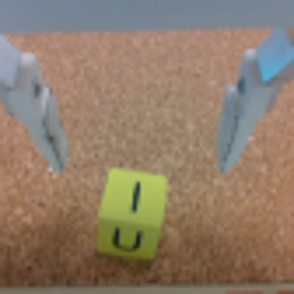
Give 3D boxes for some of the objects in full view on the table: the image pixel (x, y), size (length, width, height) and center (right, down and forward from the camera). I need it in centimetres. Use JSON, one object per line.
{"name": "yellow cube", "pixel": [131, 215], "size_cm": [3.5, 3.4, 3.7], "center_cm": [-0.8, 4.0, 21.1]}

